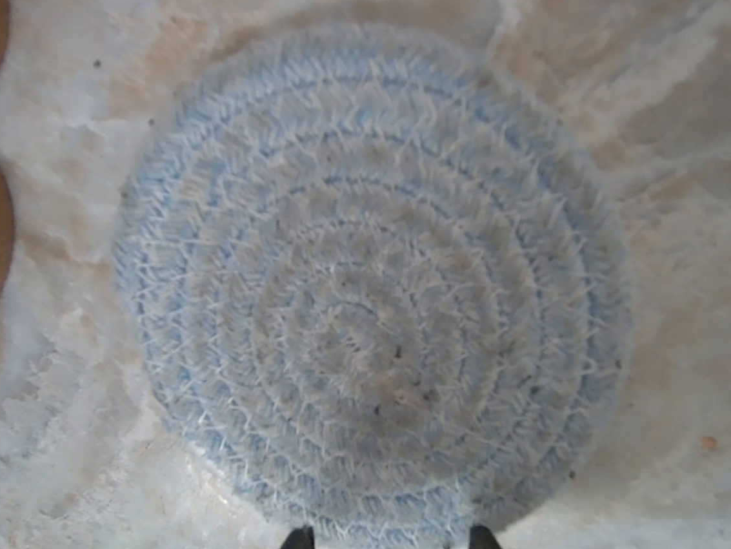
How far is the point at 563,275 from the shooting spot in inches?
3.40

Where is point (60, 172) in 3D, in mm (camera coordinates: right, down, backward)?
(-71, -22, -106)

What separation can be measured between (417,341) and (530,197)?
0.036 metres

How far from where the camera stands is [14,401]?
12.2 cm

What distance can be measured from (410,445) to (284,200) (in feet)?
0.199

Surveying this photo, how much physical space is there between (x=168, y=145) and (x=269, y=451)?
73 millimetres

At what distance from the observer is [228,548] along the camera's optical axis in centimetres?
12.0

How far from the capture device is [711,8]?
76 millimetres

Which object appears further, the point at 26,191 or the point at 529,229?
the point at 26,191

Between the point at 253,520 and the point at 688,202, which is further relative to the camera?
the point at 253,520

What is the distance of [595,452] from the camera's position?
0.093 meters

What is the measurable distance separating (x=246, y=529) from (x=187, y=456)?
25mm

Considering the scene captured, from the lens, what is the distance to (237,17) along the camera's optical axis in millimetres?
92

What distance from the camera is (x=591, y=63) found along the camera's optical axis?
0.266ft

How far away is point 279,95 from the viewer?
0.306 feet

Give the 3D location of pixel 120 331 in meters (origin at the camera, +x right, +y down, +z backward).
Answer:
(-0.062, 0.014, -0.112)

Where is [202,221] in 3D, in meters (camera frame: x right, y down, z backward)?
(-0.037, -0.011, -0.103)

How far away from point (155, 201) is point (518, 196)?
0.081 m

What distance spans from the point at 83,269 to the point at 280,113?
0.204 feet

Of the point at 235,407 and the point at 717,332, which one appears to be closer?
the point at 717,332

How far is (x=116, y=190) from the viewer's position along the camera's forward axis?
105 mm
